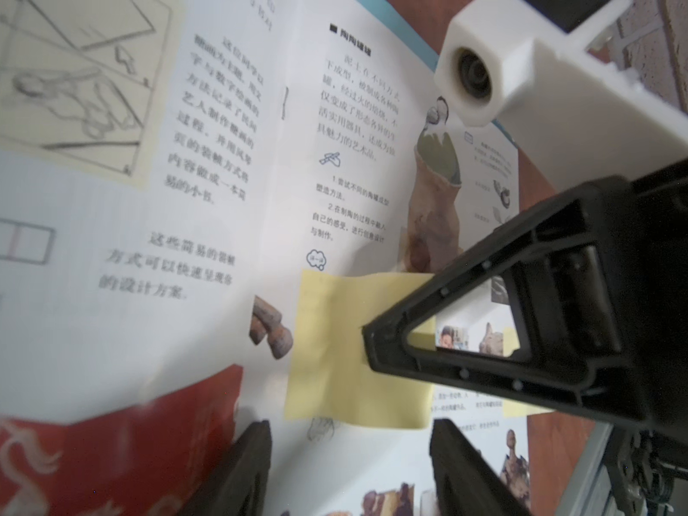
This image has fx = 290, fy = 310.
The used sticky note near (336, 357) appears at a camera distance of 11 centimetres.
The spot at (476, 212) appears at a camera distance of 17 centimetres.
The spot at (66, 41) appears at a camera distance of 8 centimetres.
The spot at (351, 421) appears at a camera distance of 11 centimetres.
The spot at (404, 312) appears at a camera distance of 10 centimetres.
